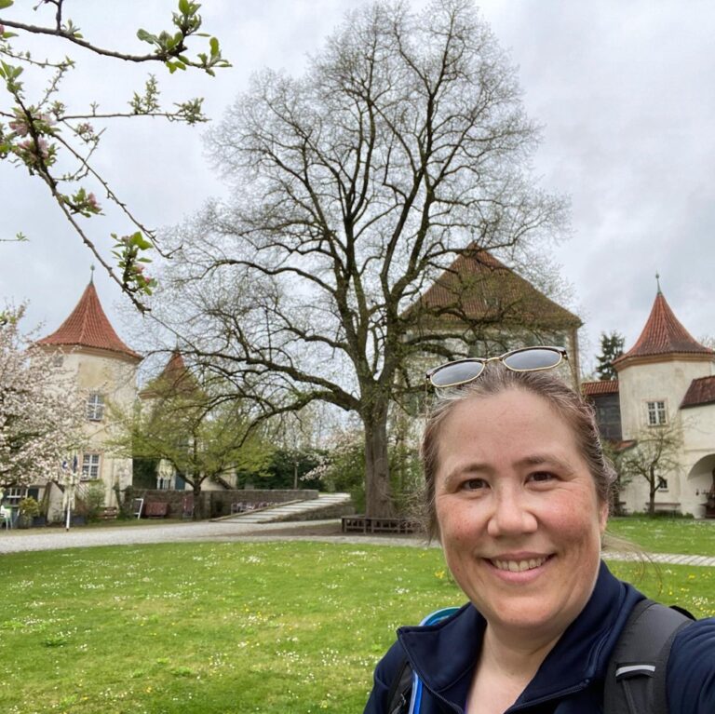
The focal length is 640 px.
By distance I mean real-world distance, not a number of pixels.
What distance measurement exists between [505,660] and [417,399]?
17434mm

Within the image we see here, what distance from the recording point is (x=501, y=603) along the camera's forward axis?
1444mm

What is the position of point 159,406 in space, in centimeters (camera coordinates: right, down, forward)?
(-645, 161, 2073)

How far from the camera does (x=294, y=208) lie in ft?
76.7

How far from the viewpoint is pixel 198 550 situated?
17359mm

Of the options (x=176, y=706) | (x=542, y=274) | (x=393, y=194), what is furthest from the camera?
(x=393, y=194)

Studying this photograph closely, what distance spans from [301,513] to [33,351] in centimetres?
1643

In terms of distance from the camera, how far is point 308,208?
23.2m

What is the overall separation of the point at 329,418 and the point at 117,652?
16.0 meters

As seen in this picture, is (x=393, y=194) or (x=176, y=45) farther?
(x=393, y=194)

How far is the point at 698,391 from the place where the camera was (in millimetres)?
33469

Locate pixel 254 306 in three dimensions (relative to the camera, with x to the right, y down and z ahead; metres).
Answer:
(-3.42, -1.67, 21.12)

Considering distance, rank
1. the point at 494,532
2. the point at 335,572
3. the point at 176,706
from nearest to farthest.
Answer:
the point at 494,532 → the point at 176,706 → the point at 335,572

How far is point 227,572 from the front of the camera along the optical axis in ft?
42.0

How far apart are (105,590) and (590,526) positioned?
11.2 meters

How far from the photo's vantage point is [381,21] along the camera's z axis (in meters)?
23.0

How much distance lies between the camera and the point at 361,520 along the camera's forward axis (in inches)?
926

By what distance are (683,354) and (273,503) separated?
2464cm

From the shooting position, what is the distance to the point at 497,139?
74.5 feet

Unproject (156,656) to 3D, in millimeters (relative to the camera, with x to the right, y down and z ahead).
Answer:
(-2052, 3066, 6504)

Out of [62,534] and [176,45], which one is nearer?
[176,45]

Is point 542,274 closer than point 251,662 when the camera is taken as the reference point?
No

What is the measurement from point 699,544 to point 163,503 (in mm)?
29241
